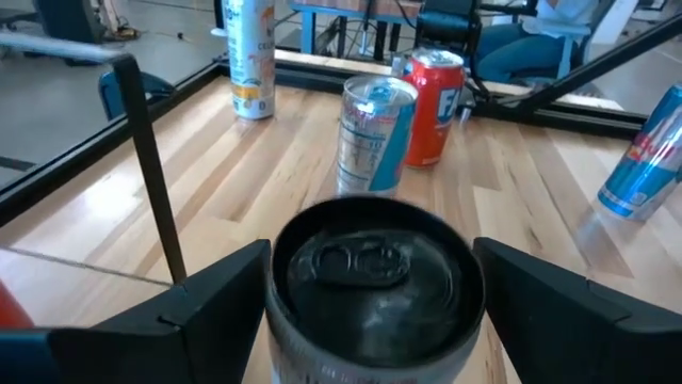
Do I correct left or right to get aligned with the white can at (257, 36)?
left
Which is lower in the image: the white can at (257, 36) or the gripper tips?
the gripper tips
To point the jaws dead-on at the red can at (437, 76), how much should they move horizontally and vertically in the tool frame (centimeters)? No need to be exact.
right by 8 and up by 5
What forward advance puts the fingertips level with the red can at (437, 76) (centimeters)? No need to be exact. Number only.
27
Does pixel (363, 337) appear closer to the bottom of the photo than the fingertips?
yes
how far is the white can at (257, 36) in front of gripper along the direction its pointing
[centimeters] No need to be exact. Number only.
35
